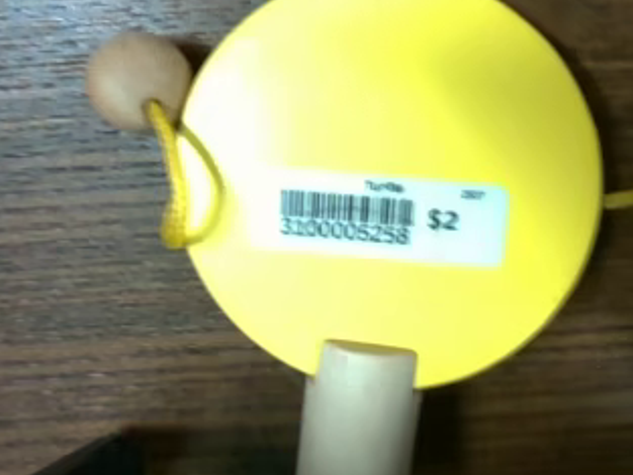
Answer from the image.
> Depth of the yellow disc rattle near (395, 193) from the viewer, in meters? Roughly is fine. Just the number.
0.08
> Please compute the straight-line distance between the wooden handle near (354, 465) and the yellow disc rattle near (395, 193). In meters, please. Roughly is fine. Just the number.
0.03
> How much distance separates the camera from the wooden handle near (354, 465), in meters? Roughly is fine. Just the number.
0.08
> camera to the surface at (421, 249) distance pls
In meters, please. Roughly is fine. Just the number.
0.08
> Let me know the depth of the surface at (181, 91). In meters, please. Roughly is fine. Just the number.
0.08
